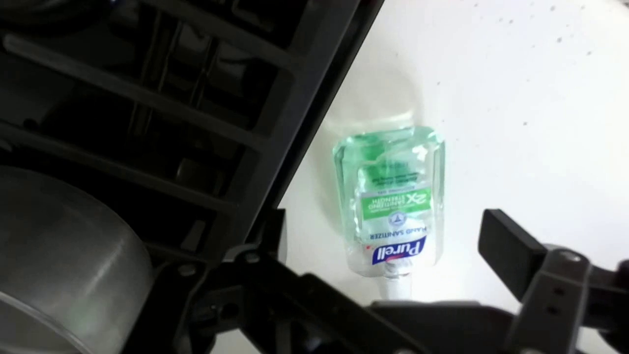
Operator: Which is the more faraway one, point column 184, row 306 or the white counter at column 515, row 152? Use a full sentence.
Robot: Between point column 184, row 306 and the white counter at column 515, row 152, the one lying at greater depth is the white counter at column 515, row 152.
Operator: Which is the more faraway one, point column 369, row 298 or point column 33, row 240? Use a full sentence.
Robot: Between point column 369, row 298 and point column 33, row 240, the one lying at greater depth is point column 369, row 298.
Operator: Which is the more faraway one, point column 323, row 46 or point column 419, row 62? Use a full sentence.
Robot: Between point column 323, row 46 and point column 419, row 62, the one lying at greater depth is point column 419, row 62.
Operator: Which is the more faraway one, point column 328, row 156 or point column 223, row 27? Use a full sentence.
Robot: Between point column 328, row 156 and point column 223, row 27, the one lying at greater depth is point column 328, row 156.
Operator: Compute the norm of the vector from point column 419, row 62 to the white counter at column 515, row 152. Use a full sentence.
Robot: The segment joining point column 419, row 62 and the white counter at column 515, row 152 has a length of 107 mm.
